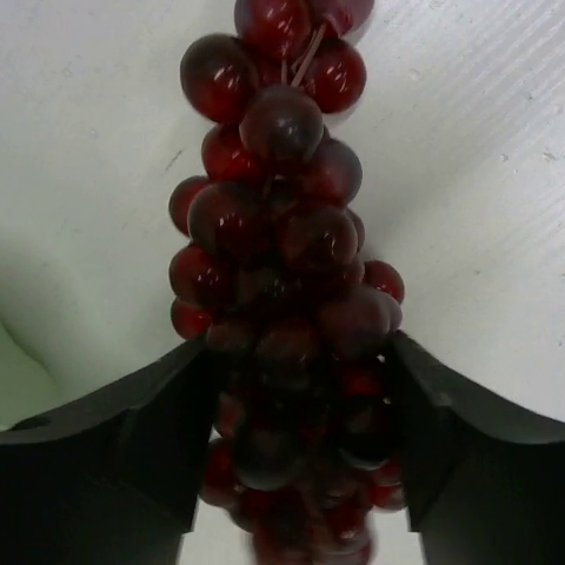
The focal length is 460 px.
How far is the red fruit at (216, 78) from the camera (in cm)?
11.4
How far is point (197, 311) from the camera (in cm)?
13.6
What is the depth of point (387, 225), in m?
0.159
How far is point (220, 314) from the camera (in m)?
0.126
